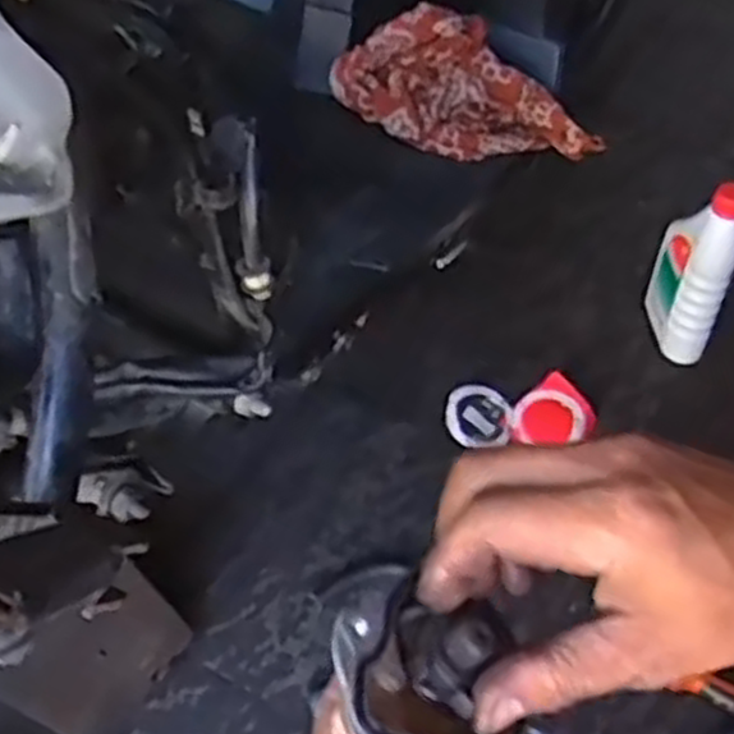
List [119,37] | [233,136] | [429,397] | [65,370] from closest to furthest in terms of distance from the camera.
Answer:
1. [65,370]
2. [119,37]
3. [233,136]
4. [429,397]

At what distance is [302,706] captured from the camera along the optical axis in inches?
29.65

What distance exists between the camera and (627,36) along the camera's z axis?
4.428ft

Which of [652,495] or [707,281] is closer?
[652,495]

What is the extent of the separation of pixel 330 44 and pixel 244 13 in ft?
0.610

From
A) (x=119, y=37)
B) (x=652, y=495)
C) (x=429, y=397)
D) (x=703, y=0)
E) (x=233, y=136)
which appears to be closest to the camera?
(x=652, y=495)

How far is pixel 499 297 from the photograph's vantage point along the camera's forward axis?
985 millimetres

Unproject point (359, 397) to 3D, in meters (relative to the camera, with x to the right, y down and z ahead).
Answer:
(-0.005, 0.029, 0.922)

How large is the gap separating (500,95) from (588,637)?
532 millimetres

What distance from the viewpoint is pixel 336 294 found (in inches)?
21.31

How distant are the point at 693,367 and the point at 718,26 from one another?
672 mm

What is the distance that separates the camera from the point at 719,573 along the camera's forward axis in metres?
0.285

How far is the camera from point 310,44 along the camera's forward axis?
2.542ft

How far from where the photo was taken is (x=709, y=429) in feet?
3.033

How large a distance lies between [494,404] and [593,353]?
125 mm

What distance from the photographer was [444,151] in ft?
2.373

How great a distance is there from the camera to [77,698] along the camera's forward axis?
66.9 cm

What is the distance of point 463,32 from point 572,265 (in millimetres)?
348

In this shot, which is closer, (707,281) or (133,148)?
(133,148)

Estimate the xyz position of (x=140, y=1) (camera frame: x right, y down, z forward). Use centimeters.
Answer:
(-12.3, -20.1, 57.0)

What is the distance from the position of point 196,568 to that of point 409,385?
258mm

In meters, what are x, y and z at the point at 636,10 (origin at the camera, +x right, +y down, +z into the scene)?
(0.379, -0.499, 1.359)
